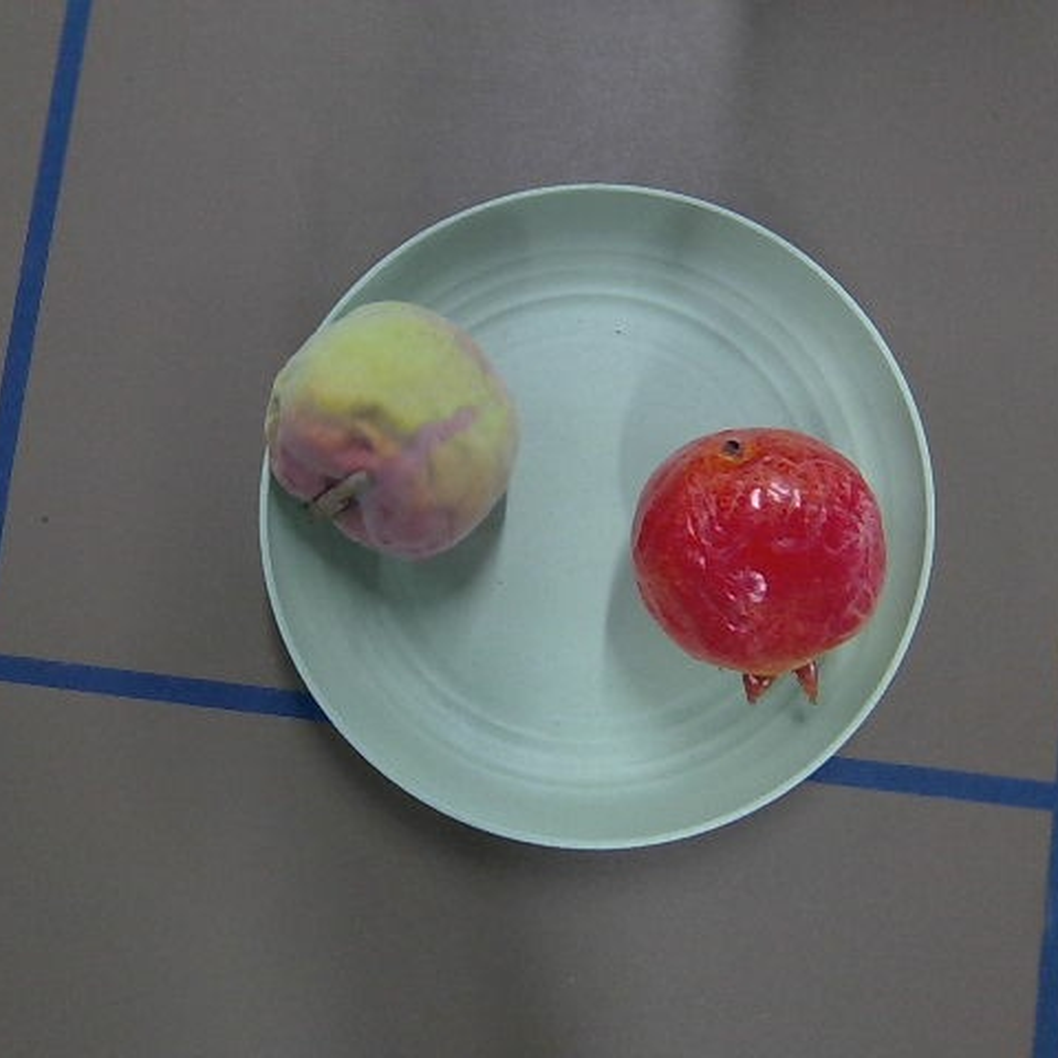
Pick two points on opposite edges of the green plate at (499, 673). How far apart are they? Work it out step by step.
Physical span ≈ 22.8 cm
Edge pixels: (476, 824), (729, 213)
Apparent span = √((729 - 476)² + (824 - 213)²) = 661 px
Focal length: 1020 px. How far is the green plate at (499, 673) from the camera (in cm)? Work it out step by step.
Depth = focal length · physical span / apparent span = 1020 · 22.8 / 661 = 35.2 cm
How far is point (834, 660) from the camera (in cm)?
35.4
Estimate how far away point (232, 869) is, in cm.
36.9
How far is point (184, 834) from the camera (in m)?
0.371
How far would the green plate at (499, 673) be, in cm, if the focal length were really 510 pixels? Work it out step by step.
Depth = focal length · physical span / apparent span = 510 · 22.8 / 661 = 17.6 cm
